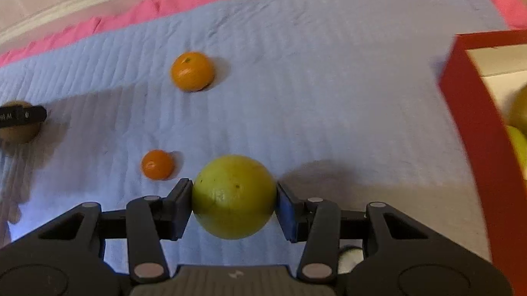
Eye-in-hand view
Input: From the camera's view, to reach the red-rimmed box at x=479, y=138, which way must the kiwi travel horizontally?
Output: right
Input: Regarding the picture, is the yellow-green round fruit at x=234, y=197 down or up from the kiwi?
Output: down
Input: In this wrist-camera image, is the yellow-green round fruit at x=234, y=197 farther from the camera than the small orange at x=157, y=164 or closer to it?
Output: closer
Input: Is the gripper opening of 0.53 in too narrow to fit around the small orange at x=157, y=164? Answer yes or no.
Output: Yes.
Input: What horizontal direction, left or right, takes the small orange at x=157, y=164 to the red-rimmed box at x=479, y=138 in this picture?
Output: right
